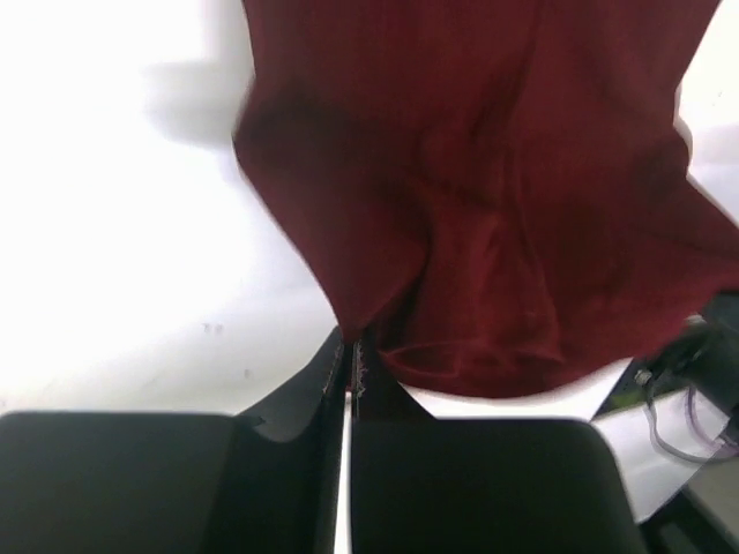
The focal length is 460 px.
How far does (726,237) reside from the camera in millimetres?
207

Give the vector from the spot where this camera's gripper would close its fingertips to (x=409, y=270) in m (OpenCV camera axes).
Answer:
(0.020, -0.020, 0.015)

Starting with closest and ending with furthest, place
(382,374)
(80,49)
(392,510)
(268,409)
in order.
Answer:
(392,510)
(268,409)
(382,374)
(80,49)

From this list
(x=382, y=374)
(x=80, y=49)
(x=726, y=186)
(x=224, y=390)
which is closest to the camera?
(x=382, y=374)

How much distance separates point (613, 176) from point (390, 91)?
131 mm

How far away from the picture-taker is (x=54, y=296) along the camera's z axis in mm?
189

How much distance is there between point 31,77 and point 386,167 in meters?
0.125

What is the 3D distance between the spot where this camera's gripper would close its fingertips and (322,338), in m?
0.114

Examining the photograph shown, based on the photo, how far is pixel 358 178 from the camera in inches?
7.26

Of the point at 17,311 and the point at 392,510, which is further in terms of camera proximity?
the point at 17,311

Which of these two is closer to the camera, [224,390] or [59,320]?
[59,320]

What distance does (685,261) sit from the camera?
0.673 feet

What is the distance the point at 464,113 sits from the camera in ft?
0.640

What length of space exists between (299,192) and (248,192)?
2.7 centimetres

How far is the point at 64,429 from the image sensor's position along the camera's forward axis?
33 millimetres

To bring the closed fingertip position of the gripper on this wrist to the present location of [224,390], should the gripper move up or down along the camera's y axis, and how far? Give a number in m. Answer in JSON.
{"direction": "down", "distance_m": 0.046}

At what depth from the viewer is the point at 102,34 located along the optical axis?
143 millimetres

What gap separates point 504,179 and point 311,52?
103 mm

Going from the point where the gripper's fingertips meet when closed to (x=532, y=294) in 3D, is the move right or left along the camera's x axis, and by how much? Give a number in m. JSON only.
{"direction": "right", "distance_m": 0.077}

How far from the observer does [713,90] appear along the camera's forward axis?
0.250 m

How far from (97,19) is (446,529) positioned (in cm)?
17.3

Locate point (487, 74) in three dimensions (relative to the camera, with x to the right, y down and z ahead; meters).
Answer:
(0.050, -0.087, 0.189)

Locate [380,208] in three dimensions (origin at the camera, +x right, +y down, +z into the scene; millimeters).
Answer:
(4, -29, 181)

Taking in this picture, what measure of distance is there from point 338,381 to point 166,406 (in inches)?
7.48

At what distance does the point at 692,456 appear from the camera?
0.691 m

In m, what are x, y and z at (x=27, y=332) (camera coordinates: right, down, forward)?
(-0.149, 0.022, 0.195)

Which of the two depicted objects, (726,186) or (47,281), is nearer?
(47,281)
